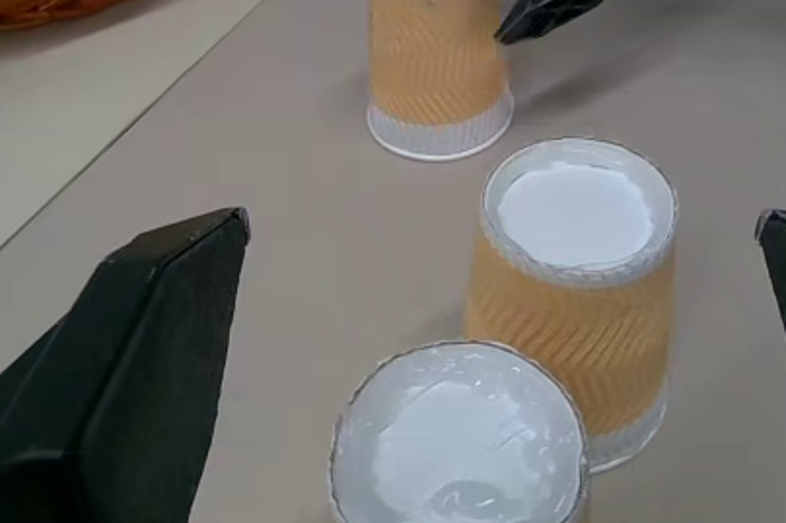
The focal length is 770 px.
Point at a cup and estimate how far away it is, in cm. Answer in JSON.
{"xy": [574, 261], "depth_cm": 19.4}
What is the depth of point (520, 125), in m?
0.347
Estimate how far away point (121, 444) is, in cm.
6.4
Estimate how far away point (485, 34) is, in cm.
31.7
